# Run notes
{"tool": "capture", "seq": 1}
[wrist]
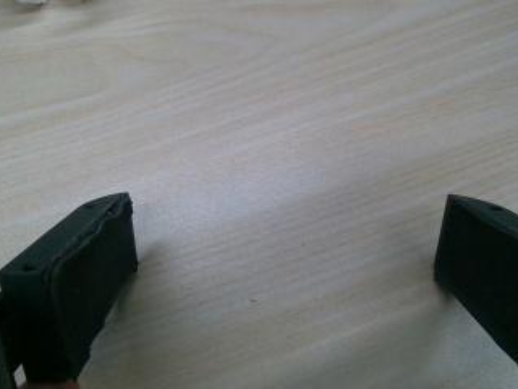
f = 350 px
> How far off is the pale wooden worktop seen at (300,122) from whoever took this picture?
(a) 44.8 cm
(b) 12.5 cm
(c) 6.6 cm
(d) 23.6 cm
b
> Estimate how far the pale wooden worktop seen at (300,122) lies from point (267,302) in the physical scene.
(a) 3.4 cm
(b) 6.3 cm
b
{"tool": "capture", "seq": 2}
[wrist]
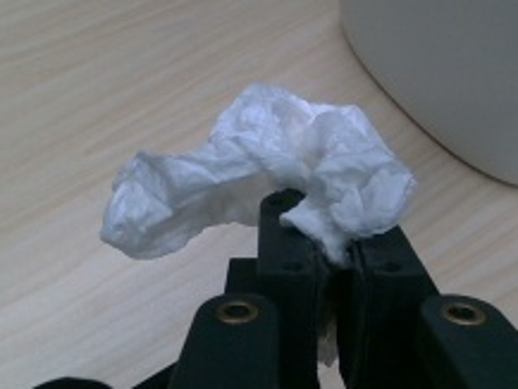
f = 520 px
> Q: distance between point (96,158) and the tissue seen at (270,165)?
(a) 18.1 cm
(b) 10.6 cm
a
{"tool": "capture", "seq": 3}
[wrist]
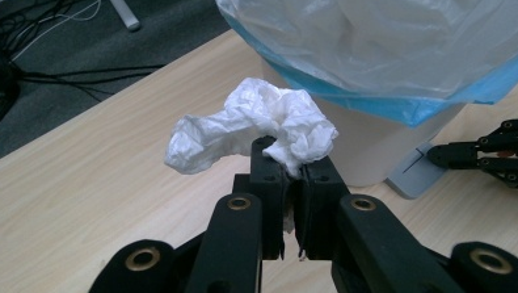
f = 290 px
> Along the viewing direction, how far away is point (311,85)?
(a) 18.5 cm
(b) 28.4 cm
a
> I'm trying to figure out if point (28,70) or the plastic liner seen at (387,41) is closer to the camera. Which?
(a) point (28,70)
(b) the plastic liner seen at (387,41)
b
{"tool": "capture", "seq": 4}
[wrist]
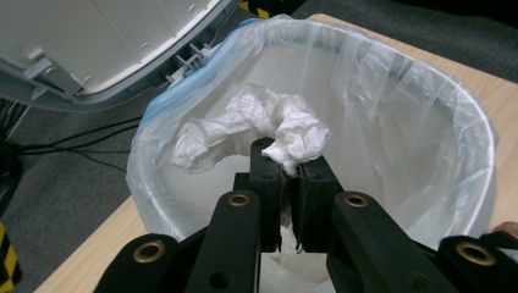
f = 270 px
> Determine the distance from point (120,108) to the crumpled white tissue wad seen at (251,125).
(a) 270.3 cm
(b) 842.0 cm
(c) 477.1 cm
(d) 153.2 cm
d
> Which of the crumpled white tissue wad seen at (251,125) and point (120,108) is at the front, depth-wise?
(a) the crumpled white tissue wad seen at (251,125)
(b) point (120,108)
a
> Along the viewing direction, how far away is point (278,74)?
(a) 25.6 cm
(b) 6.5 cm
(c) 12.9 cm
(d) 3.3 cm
a
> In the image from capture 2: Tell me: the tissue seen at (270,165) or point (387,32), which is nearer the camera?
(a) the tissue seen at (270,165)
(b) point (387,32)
a
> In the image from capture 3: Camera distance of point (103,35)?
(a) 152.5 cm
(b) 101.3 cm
a
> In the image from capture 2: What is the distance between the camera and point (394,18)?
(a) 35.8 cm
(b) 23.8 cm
b
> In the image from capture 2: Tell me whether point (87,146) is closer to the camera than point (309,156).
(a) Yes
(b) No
b
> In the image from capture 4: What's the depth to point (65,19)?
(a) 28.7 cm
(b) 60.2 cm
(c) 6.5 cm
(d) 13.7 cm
d
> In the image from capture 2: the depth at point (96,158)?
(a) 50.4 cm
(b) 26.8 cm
b
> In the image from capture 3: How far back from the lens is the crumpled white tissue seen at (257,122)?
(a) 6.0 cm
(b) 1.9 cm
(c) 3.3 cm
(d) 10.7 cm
d
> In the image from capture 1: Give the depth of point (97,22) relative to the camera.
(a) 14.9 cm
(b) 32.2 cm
a
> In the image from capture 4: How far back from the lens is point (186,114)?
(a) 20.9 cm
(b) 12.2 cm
a
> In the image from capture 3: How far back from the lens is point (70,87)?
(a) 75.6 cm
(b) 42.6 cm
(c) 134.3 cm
c
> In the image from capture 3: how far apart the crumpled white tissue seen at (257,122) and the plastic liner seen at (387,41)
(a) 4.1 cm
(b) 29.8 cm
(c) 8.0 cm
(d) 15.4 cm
c
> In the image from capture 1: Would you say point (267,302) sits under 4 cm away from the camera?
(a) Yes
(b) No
b
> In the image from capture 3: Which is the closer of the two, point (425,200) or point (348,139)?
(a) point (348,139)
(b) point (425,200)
a
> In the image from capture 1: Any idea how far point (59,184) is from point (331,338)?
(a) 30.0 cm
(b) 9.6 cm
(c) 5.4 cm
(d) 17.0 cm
b
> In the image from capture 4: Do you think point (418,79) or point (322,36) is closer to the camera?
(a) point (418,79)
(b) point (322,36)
a
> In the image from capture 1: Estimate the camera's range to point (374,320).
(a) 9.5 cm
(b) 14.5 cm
a
